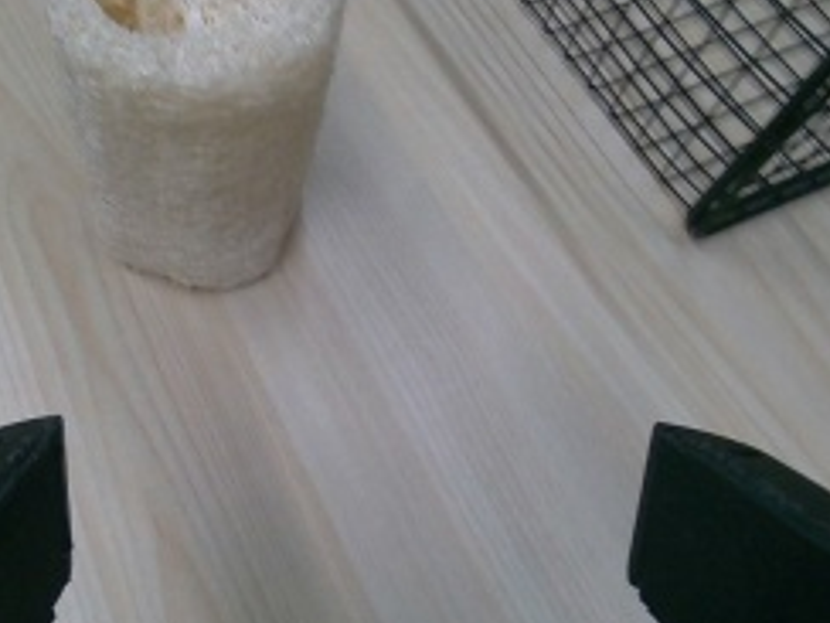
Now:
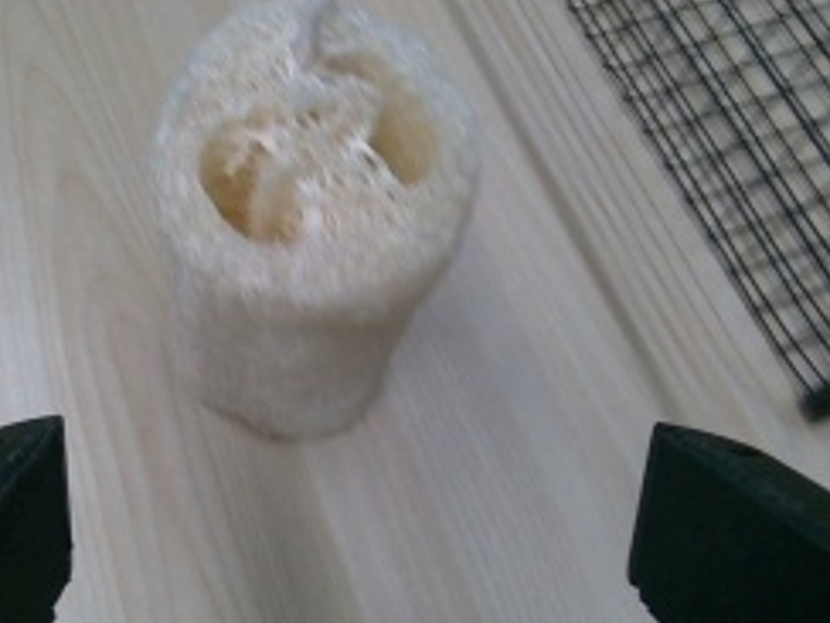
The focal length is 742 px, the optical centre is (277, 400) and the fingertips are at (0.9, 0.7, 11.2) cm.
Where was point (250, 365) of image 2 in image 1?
[158, 194]
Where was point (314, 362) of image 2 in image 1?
[216, 179]
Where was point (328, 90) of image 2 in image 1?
out of view
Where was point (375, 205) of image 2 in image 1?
[250, 0]
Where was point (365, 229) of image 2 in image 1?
[241, 20]
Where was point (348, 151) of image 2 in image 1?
out of view
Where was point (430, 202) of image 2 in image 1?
out of view
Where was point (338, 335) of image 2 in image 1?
[229, 132]
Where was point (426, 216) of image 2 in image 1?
[297, 8]
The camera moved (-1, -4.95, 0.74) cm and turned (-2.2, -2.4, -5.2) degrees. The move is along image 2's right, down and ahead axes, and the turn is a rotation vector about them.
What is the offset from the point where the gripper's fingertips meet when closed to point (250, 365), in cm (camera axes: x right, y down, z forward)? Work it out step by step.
Same point in image 1: (158, 194)
Lens distortion: small
With the camera's turn undone = (158, 194) rotated by (2.2, 2.4, 5.2) degrees = (209, 156)
Shift in y = 156 - 365 = -209 px
Pixels from centre = 156 - 400 = -244 px
Depth = (focal length * move down - pixels from centre * move ahead) / shift = (742 * (-4.95) - (-244) * 0.74) / (-209) = (-3672.9 - (-180.56)) / (-209) = -3492.34 / (-209) = 16.7 cm
Right of the camera = (x - centre x) * depth / focal length = (250 - 277) * 16.7 / 742 = -0.6 cm
Down from the camera = (y - centre y) * depth / focal length = (365 - 400) * 16.7 / 742 = -0.8 cm
From the fingertips = (right, down, depth) - fingertips = (-0.6, -0.8, 16.7) - (0.9, 0.7, 11.2) = (-1.5, -1.5, 5.5) cm
Between the fingers? no
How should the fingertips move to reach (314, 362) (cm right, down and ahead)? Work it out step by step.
Same point in image 1: (216, 179)
Lens distortion: small
With the camera's turn undone = (216, 179) rotated by (2.2, 2.4, 5.2) degrees = (268, 145)
Shift in y = 145 - 362 = -217 px
Pixels from centre = 145 - 400 = -255 px
Depth = (focal length * move down - pixels from centre * move ahead) / shift = (742 * (-4.95) - (-255) * 0.74) / (-217) = (-3672.9 - (-188.7)) / (-217) = -3484.2 / (-217) = 16.1 cm
Right of the camera = (x - centre x) * depth / focal length = (314 - 277) * 16.1 / 742 = 0.8 cm
Down from the camera = (y - centre y) * depth / focal length = (362 - 400) * 16.1 / 742 = -0.8 cm
From the fingertips = (right, down, depth) - fingertips = (0.8, -0.8, 16.1) - (0.9, 0.7, 11.2) = (-0.1, -1.5, 4.9) cm
Between the fingers? no
